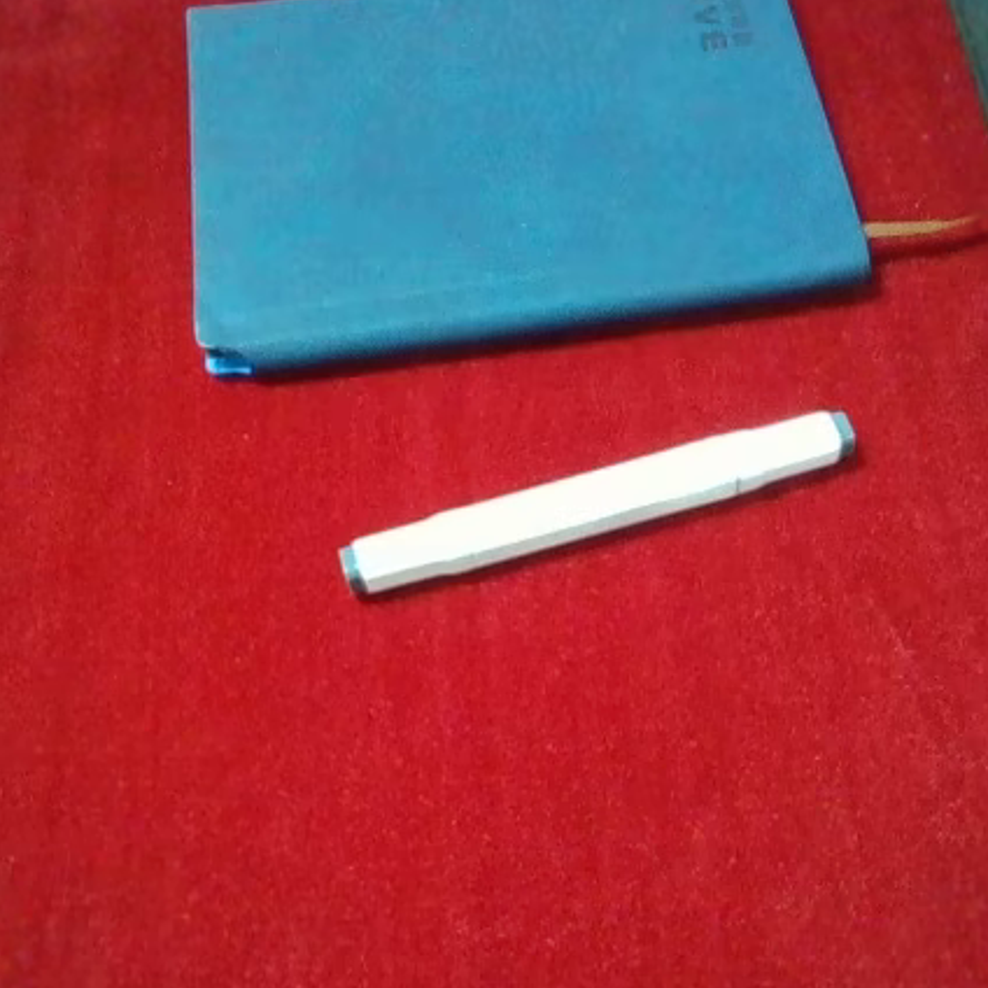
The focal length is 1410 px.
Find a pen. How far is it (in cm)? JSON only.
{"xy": [597, 502], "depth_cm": 40.2}
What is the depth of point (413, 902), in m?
0.35
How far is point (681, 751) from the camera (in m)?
0.37
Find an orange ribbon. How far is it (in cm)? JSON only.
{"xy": [923, 227], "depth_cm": 44.6}
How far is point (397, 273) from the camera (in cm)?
44.7
